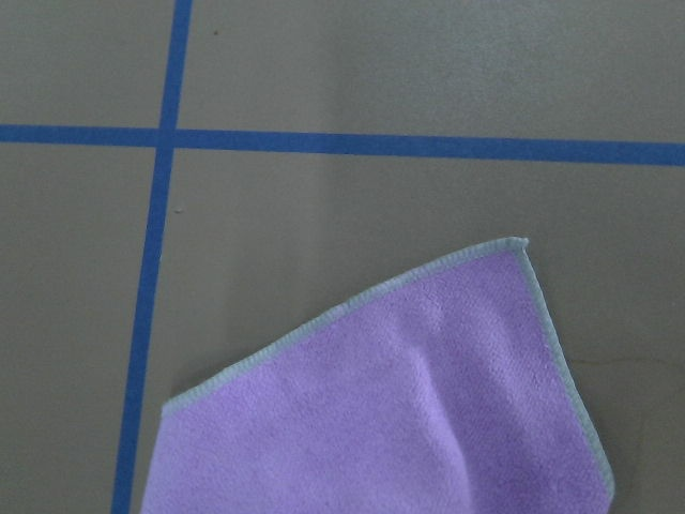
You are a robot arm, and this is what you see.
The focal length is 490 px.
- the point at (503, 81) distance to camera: 9.1 inches
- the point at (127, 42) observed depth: 10.7 inches
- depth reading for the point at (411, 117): 9.4 inches
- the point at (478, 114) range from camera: 9.2 inches
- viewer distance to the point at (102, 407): 10.0 inches
